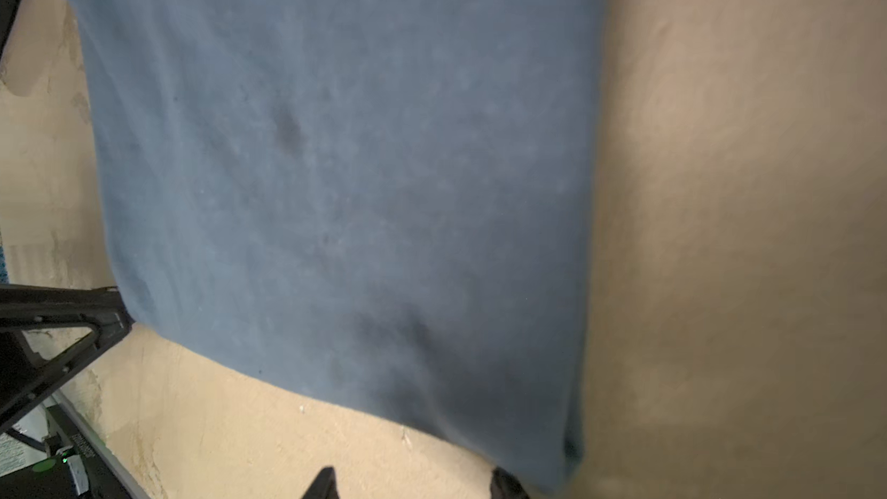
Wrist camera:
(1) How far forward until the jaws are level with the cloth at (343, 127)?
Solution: 3.6 cm
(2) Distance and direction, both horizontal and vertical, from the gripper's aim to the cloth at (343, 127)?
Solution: left 1.6 cm / up 8.1 cm
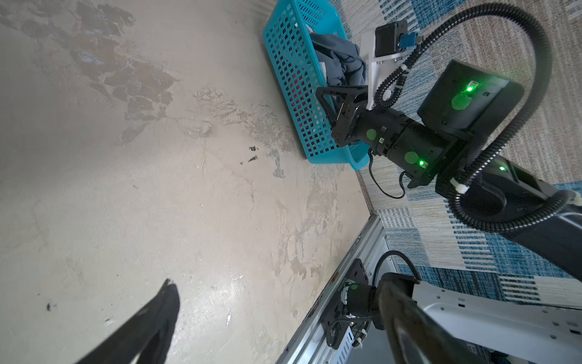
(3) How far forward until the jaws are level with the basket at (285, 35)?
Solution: 40.5 cm
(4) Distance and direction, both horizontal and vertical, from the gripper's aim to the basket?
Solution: right 1.7 cm / up 13.8 cm
